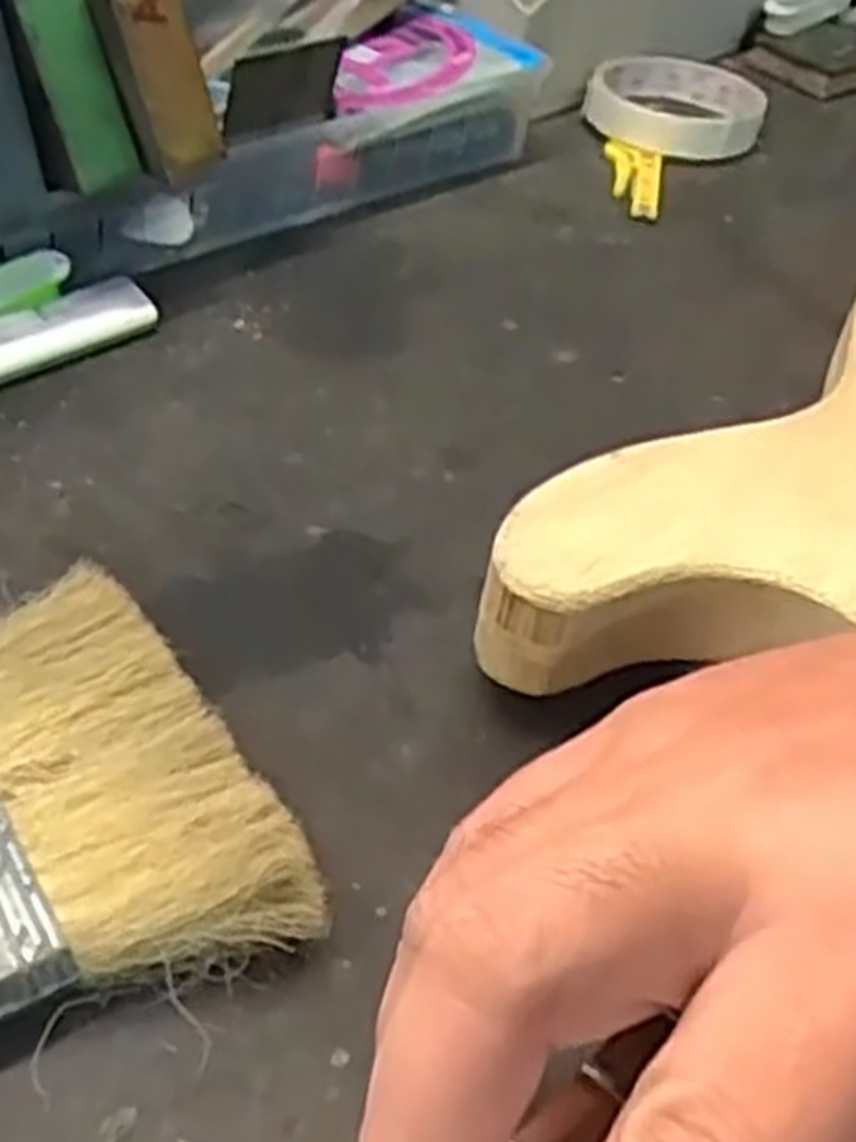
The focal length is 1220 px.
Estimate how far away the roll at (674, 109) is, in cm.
62.1
